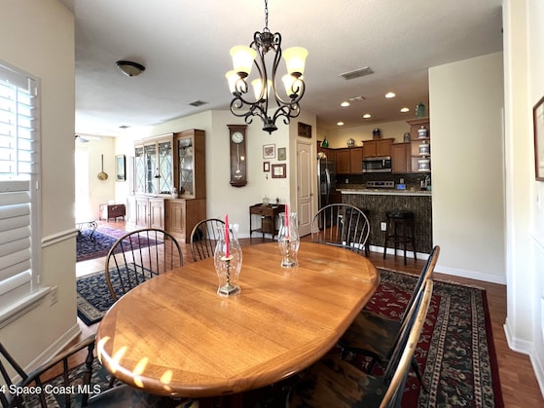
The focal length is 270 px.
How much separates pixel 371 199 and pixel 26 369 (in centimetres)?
433

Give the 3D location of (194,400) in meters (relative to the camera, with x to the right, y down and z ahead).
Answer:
(-0.30, 0.76, 1.07)

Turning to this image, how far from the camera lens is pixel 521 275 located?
1.92m

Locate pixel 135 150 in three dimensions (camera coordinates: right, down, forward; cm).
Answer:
(-349, -138, 713)

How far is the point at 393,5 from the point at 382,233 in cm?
313

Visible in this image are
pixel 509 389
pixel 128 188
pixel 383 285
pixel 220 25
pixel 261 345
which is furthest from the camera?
pixel 128 188

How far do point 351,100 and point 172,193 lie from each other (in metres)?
4.17

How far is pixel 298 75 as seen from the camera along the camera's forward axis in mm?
1937

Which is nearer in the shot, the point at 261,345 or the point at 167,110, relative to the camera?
the point at 261,345

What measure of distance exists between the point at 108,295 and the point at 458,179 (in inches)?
172

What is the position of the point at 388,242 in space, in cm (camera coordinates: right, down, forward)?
(188, 62, 429)

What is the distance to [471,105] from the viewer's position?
320 centimetres

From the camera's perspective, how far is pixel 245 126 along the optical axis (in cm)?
569

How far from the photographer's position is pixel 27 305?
182cm

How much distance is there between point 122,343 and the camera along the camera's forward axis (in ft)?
3.04

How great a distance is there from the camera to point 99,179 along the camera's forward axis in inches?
344

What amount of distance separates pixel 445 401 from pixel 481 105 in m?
3.20

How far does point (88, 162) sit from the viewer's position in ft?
27.8

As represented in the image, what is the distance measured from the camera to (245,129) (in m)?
5.75

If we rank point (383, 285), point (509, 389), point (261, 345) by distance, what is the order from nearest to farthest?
1. point (261, 345)
2. point (509, 389)
3. point (383, 285)

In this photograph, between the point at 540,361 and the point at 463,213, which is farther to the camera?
the point at 463,213

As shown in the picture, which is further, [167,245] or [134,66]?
[167,245]

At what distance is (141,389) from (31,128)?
77.2 inches
